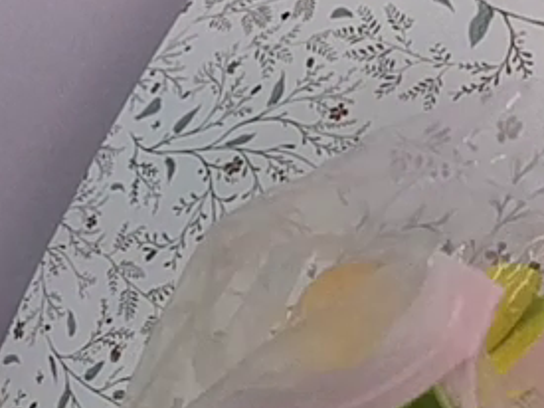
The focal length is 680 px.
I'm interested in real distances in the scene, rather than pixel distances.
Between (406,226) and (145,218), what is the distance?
9.35 inches

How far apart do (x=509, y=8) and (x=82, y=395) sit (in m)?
0.415

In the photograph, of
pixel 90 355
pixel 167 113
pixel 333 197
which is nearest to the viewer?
pixel 333 197

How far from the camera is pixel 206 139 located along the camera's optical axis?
0.538 meters

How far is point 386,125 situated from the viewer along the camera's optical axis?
43.0cm

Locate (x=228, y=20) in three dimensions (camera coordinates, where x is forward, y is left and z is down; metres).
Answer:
(0.604, 0.041, -0.167)

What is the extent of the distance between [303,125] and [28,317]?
31.3 cm

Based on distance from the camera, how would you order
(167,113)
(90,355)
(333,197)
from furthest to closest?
(167,113)
(90,355)
(333,197)

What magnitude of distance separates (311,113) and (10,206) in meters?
0.328

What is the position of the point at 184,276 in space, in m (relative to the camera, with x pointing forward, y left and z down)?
(0.471, 0.061, 0.050)

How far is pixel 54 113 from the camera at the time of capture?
25.51 inches

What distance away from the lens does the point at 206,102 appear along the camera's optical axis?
22.18 inches

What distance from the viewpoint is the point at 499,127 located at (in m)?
0.378

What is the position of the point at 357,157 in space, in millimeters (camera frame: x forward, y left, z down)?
(433, -54, -30)

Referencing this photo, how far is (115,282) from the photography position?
1.731 ft

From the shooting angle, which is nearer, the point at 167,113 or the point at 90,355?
the point at 90,355

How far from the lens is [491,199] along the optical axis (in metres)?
0.359

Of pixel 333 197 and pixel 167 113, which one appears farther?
pixel 167 113

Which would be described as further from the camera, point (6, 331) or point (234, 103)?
point (6, 331)

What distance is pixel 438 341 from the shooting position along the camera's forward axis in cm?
10.4

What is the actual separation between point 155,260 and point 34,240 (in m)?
0.210

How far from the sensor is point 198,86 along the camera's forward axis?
1.908 ft

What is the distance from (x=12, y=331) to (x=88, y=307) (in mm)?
117
